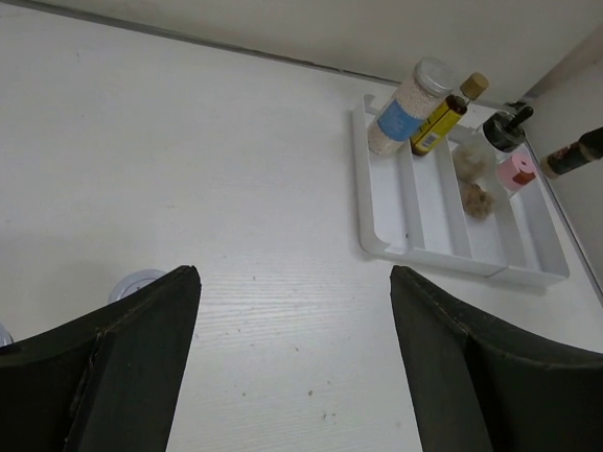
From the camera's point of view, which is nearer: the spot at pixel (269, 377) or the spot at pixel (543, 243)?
The spot at pixel (269, 377)
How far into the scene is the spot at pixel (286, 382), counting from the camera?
About 41.8 cm
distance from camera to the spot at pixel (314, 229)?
About 52.2 cm
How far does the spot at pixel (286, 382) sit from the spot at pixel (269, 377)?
About 2.0 cm
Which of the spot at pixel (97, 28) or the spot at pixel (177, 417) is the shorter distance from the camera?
The spot at pixel (177, 417)
